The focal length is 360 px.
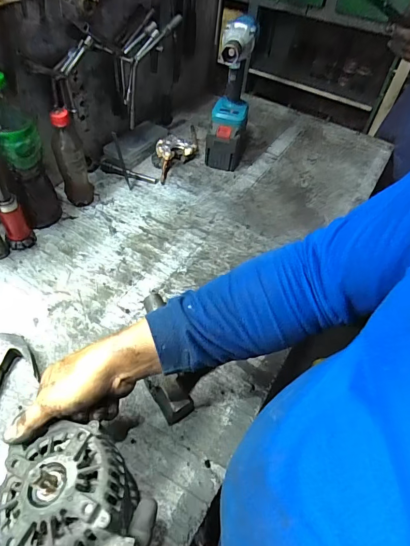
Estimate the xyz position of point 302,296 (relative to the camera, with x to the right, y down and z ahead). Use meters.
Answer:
(0.101, 0.024, 0.378)

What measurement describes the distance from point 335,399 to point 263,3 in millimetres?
1698

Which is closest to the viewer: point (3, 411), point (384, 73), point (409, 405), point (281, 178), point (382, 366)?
point (409, 405)

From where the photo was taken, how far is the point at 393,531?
19.5cm

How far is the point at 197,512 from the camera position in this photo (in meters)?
0.43

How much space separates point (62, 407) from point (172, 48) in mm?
857

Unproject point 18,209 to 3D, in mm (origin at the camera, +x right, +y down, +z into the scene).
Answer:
(-321, -109, 617)

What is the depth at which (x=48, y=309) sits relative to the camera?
0.58 m

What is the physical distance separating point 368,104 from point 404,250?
168.2cm

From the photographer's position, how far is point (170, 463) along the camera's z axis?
0.46 metres

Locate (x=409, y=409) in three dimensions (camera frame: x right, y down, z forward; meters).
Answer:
(0.114, 0.076, 0.205)

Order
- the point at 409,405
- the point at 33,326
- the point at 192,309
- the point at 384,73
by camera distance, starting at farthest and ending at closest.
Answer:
the point at 384,73 > the point at 33,326 > the point at 192,309 > the point at 409,405

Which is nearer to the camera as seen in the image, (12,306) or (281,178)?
(12,306)

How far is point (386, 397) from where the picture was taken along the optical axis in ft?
0.72

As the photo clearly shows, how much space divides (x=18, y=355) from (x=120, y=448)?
0.658ft

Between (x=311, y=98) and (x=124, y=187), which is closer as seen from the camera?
(x=124, y=187)

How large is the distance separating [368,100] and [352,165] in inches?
38.41

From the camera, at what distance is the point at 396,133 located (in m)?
0.93

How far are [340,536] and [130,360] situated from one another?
22.6cm

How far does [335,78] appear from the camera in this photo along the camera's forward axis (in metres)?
1.65

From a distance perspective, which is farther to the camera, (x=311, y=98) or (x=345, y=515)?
(x=311, y=98)

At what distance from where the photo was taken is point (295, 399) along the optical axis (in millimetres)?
327

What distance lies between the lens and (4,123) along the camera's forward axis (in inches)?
21.27
